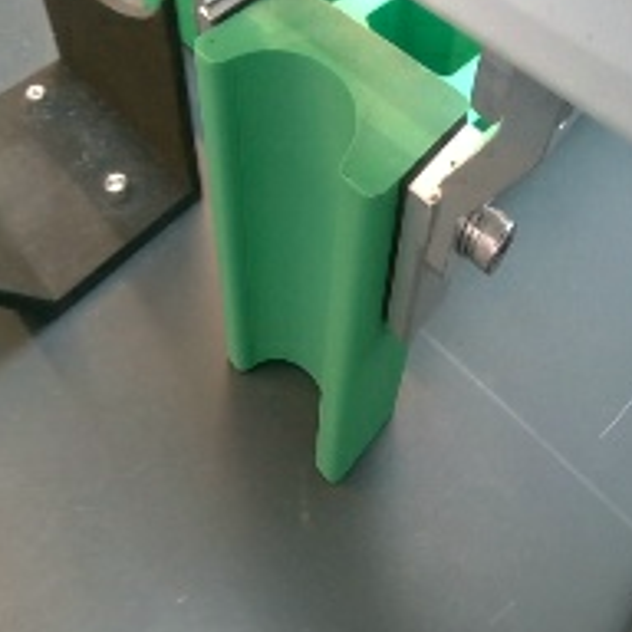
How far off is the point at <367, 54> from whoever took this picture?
About 126 millimetres.
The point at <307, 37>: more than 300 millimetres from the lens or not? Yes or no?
No.
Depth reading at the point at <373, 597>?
About 161 millimetres.
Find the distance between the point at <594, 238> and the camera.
About 237 millimetres.
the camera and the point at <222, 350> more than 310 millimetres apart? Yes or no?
No.
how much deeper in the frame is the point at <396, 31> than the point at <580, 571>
About 81 millimetres.
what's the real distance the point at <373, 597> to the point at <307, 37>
About 125 millimetres.
